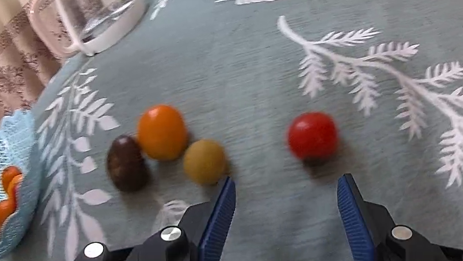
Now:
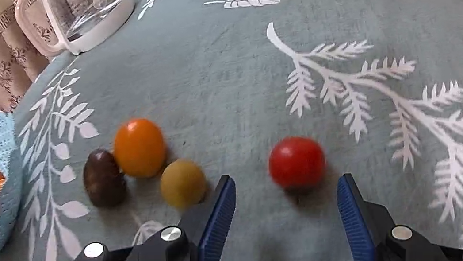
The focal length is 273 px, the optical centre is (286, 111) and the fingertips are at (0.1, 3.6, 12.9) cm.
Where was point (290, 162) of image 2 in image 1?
[306, 136]
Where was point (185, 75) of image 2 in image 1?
[201, 67]
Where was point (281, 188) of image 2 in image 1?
[299, 160]
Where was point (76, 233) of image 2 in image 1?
[98, 219]
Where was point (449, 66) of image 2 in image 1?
[451, 49]
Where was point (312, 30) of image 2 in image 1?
[322, 21]
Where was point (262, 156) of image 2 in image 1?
[279, 134]
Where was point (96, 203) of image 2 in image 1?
[119, 187]
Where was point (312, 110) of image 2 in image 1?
[324, 91]
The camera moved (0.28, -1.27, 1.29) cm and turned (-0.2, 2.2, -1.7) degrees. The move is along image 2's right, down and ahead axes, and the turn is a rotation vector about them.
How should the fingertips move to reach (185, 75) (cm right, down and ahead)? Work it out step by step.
In image 1: (201, 67)
Lens distortion: small
Without the rotation = (201, 67) rotated by (0.2, -2.2, 1.7) degrees = (191, 63)
Shift in y = 63 - 75 = -12 px
Pixels from centre = 63 - 111 = -48 px
Depth = (focal length × move down - pixels from centre × move ahead) / shift = (273 × (-1.27) - (-48) × 1.29) / (-12) = (-346.71 - (-61.92)) / (-12) = -284.79 / (-12) = 23.7 cm
Right of the camera ≈ -9.3 cm
Down from the camera ≈ -3.3 cm
Offset = (right, down, depth) - fingertips = (-9.3, -3.3, 23.7) - (0.1, 3.6, 12.9) = (-9.4, -6.9, 10.8) cm
Is that point where the fingertips would close? no
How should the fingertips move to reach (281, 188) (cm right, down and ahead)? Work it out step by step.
In image 1: (299, 160)
Lens distortion: small
Without the rotation = (299, 160) rotated by (0.2, -2.2, 1.7) degrees = (287, 159)
Shift in y = 159 - 188 = -29 px
Pixels from centre = 159 - 111 = 48 px
Depth = (focal length × move down - pixels from centre × move ahead) / shift = (273 × (-1.27) - 48 × 1.29) / (-29) = (-346.71 - 61.92) / (-29) = -408.63 / (-29) = 14.1 cm
Right of the camera = (x - centre x) × depth / focal length = (281 - 286) × 14.1 / 273 = -0.3 cm
Down from the camera = (y - centre y) × depth / focal length = (188 - 111) × 14.1 / 273 = 4.0 cm
Offset = (right, down, depth) - fingertips = (-0.3, 4.0, 14.1) - (0.1, 3.6, 12.9) = (-0.4, 0.4, 1.2) cm
Is that point where the fingertips would close? maybe
